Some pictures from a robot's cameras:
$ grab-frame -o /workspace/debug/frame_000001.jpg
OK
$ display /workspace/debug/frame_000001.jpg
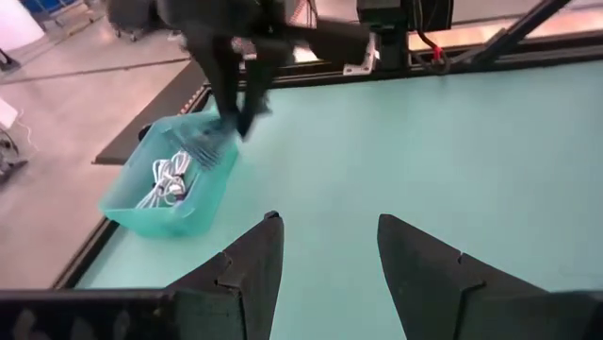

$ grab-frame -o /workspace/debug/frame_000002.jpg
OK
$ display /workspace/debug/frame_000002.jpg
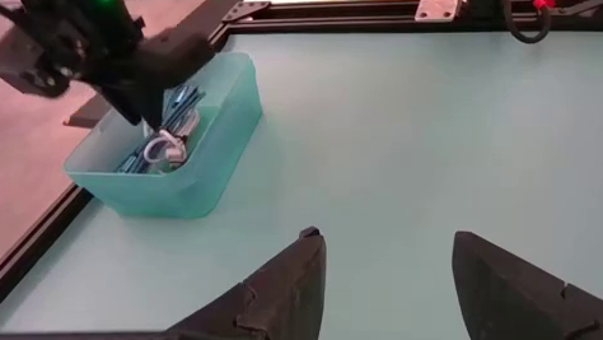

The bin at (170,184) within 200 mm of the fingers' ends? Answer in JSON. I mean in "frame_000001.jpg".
{"estimate": false}
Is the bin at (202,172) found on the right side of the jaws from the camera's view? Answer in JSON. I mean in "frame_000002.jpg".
{"estimate": false}
